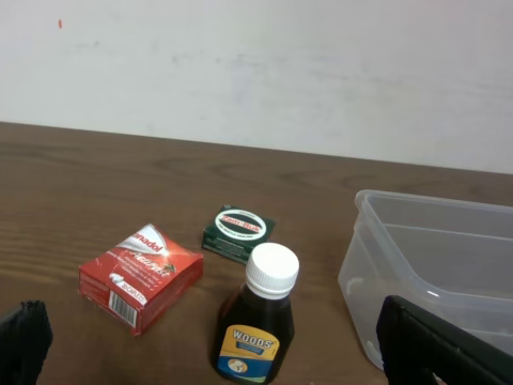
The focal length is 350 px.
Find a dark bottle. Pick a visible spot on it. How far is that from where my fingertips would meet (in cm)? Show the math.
Where the fingertips would meet: at (202, 316), depth ~ 9.5 cm
Dark bottle: at (253, 335), depth ~ 22.2 cm
Ahead = object depth - fingertip depth = 22.2 - 9.5 = 12.7 cm
Right of the fingertips ~ 3.1 cm
Down from the fingertips ~ 5.7 cm
Total distance = sqrt(ahead**2 + right**2 + down**2) = sqrt(12.7**2 + 3.1**2 + 5.7**2) = 14.3 cm
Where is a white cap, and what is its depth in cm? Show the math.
Pixel: (273, 265)
Edges: (263, 297), (280, 244)
Span in pixels = sqrt((280 - 263)**2 + (297 - 244)**2) = 56 px
Real span ~ 3.4 cm
Depth = focal length * real span / span in pixels = 350 * 3.4 / 56 = 21.2 cm
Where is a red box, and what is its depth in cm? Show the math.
Pixel: (135, 279)
Edges: (103, 308), (171, 240)
Span in pixels = sqrt((171 - 103)**2 + (308 - 240)**2) = 96 px
Real span ~ 8.1 cm
Depth = focal length * real span / span in pixels = 350 * 8.1 / 96 = 29.5 cm
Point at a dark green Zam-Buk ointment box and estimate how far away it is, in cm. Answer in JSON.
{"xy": [239, 229], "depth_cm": 37.2}
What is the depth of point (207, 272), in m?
0.35
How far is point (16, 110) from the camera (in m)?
0.59
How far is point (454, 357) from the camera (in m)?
0.07
